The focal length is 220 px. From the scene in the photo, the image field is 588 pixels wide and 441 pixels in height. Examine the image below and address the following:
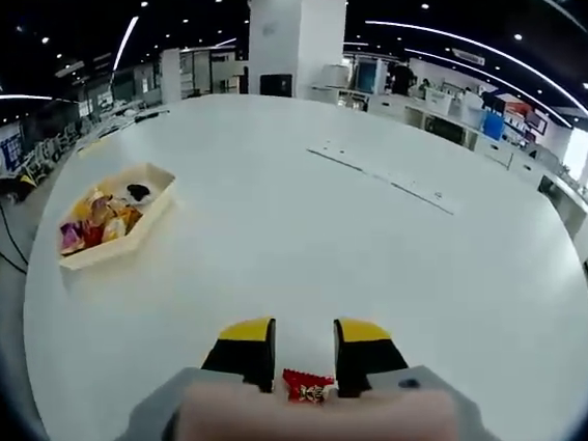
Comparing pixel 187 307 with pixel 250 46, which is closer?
pixel 187 307

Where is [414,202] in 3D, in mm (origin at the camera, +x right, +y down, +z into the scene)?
(171, -26, 279)

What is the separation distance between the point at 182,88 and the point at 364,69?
18.693 feet

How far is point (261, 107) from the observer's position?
2.711 ft

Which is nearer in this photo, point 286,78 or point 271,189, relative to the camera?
point 271,189

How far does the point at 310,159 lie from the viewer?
1.232ft

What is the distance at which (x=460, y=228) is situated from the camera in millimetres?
234

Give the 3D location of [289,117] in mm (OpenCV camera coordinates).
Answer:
(-16, -331, 652)

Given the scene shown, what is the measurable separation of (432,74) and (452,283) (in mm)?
7214

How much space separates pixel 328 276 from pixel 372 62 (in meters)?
2.40

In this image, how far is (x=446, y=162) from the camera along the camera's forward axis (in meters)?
0.44

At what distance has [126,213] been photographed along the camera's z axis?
0.20 metres

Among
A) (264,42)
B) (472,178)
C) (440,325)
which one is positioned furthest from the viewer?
(264,42)

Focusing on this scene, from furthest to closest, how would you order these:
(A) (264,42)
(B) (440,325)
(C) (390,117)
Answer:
1. (A) (264,42)
2. (C) (390,117)
3. (B) (440,325)

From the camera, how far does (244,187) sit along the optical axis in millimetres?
294

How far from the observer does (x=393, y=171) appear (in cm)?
35.6

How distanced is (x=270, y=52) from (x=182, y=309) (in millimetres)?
3290

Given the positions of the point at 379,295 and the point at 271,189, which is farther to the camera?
the point at 271,189

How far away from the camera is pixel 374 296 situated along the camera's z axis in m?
0.16

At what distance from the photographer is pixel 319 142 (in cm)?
44.9

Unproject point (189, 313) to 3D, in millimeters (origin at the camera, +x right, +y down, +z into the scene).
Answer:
(-83, 72, 147)

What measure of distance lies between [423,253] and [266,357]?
19.9 cm

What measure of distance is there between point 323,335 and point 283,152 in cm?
33.8
